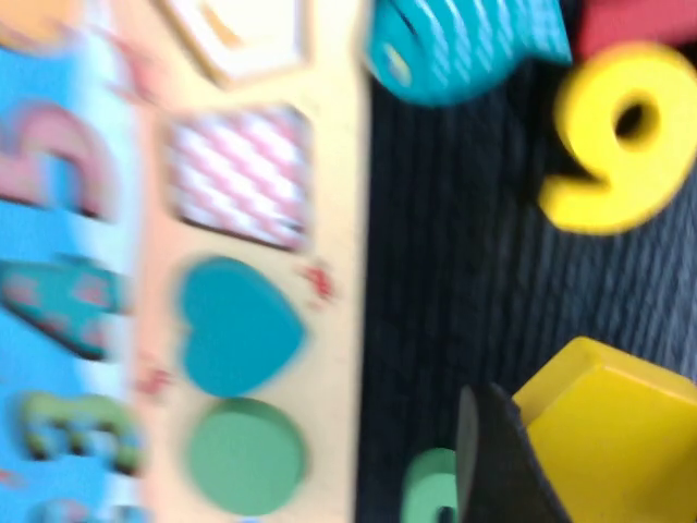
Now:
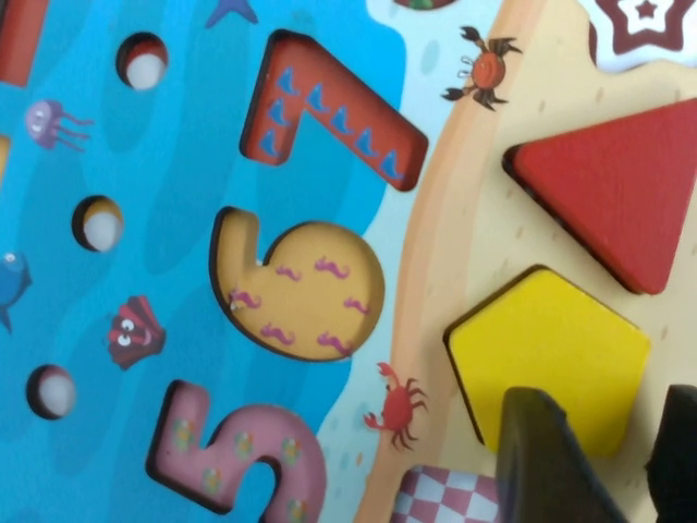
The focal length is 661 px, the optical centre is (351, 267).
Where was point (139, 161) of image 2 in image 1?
out of view
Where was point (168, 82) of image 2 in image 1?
out of view
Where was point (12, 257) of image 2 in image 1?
out of view
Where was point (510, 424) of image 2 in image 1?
on the gripper
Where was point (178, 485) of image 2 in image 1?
[8, 197]
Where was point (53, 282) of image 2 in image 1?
out of view
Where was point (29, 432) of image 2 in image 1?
out of view
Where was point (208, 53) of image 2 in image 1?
out of view
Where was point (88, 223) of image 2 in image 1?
out of view
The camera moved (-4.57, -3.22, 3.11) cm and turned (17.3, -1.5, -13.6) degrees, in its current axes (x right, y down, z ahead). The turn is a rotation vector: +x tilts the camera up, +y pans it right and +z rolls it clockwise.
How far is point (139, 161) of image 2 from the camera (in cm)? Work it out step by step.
Match in image 1: out of view, so can't triangulate
Depth by eye ≈ 14.6 cm
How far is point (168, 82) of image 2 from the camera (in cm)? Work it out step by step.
Match in image 1: out of view, so can't triangulate
Depth by eye ≈ 14.6 cm
